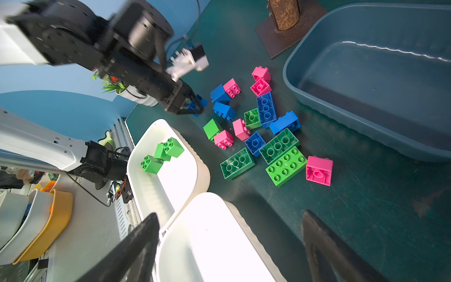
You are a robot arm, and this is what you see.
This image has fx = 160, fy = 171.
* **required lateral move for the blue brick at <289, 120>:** right
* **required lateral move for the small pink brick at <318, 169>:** right
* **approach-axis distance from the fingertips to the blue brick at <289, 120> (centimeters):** 18.7
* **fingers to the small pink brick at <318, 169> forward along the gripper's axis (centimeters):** 11.7
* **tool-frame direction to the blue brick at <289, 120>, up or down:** down
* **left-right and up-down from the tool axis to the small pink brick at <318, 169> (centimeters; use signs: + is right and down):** [13.6, 6.4]
